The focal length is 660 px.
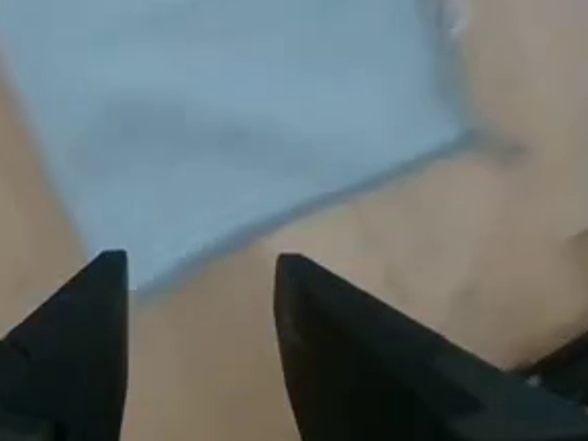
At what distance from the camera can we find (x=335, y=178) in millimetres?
285

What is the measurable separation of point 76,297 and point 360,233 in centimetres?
22.1

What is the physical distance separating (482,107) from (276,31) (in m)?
0.104

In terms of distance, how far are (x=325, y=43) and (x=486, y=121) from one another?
0.086m

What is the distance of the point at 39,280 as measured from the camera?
24.1 centimetres

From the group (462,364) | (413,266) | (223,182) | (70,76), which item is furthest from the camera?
(413,266)

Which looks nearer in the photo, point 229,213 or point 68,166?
point 68,166

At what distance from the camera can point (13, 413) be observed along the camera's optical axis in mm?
55

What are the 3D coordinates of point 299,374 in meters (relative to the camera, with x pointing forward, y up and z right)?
(0.099, -0.022, 0.000)

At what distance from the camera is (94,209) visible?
0.797 feet

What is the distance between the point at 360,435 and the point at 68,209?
184 millimetres

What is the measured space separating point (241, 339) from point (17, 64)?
0.475 ft

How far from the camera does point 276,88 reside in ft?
0.865

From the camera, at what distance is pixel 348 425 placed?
84 millimetres

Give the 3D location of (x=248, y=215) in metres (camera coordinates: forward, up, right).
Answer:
(0.272, 0.002, -0.019)

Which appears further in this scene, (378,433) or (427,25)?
(427,25)

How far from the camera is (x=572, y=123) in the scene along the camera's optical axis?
0.331 metres

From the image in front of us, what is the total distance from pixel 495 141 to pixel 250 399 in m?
0.156

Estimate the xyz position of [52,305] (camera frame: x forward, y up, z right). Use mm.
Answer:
(79, -11, -30)

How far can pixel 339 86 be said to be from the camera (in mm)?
276

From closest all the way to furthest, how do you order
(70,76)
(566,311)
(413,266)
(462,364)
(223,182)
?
(462,364) → (70,76) → (223,182) → (413,266) → (566,311)

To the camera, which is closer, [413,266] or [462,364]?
[462,364]

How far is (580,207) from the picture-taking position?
0.345m
